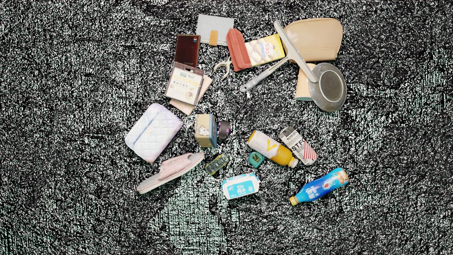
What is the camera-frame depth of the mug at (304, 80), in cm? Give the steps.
Opposite edges: (307, 63), (303, 100)
Real span across the view ≈ 13.4 cm
Span in the image = √((307 - 303)² + (100 - 63)²) = 37 px
Focal length ≈ 320 px
Depth = focal length · real span / span in the image = 320 · 13.4 / 37 = 115.9 cm
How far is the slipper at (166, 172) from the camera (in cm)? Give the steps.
Opposite edges: (136, 188), (204, 155)
Real span across the view ≈ 26.6 cm
Span in the image = √((204 - 136)² + (188 - 155)²) = 76 px
Depth = focal length · real span / span in the image = 320 · 26.6 / 76 = 112.0 cm
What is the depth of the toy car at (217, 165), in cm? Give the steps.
Opposite edges: (207, 172), (227, 156)
Real span across the view ≈ 9.2 cm
Span in the image = √((227 - 207)² + (172 - 156)²) = 26 px
Depth = focal length · real span / span in the image = 320 · 9.2 / 26 = 113.2 cm
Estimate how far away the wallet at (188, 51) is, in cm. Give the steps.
Opposite edges: (189, 34), (185, 64)
Real span across the view ≈ 10.8 cm
Span in the image = √((189 - 185)² + (64 - 34)²) = 30 px
Depth = focal length · real span / span in the image = 320 · 10.8 / 30 = 115.2 cm
